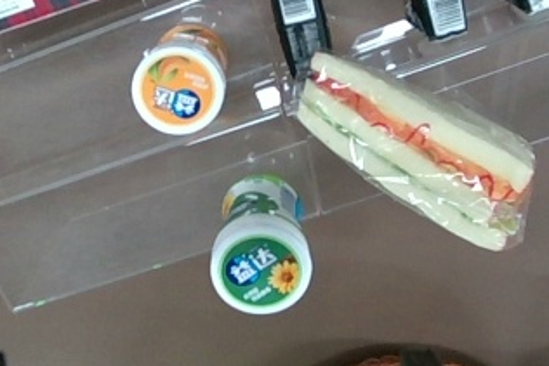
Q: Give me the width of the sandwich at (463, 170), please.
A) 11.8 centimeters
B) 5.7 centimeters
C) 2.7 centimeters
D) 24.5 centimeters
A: B
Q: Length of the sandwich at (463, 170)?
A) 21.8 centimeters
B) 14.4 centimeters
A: B
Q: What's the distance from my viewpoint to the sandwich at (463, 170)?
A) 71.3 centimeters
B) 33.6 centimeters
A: B
